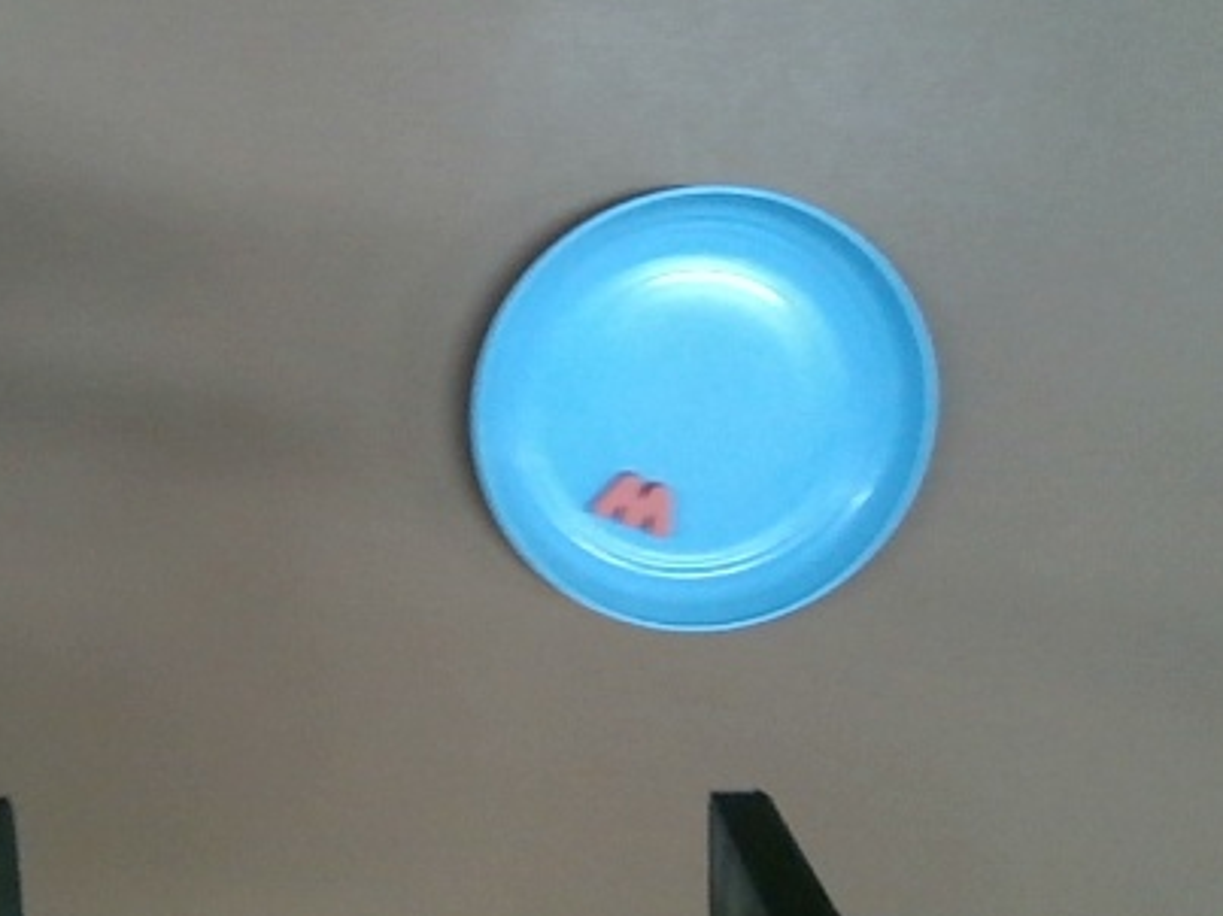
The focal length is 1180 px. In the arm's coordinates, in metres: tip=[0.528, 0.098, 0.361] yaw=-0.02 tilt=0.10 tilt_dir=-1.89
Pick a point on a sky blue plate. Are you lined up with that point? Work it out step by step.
Sky blue plate: pixel (702, 395)
Going straight down, the gripper lands at: (435, 346)
Error right in the image ~ 0.117 m
Error up in the image ~ -0.023 m
Image right, in the arm's axes = (cos(yaw), sin(yaw)) = (cos(-0.02), sin(-0.02)) = (1.000, -0.020)
Image up, in the arm's axes = (-sin(yaw), cos(yaw)) = (0.020, 1.000)
Move = error right * image right + error up * image up = 0.117 * (1.000, -0.020) + (-0.023) * (0.020, 1.000) = (0.117, -0.025) m
Target = tip + move = (0.528, 0.098) + (0.117, -0.025) = (0.645, 0.073) m
Distance to move = sqrt(0.117**2 + (-0.025)**2) = 0.120 m
Lined up (within 0.02 m)? 0.120 >= 0.02, so no
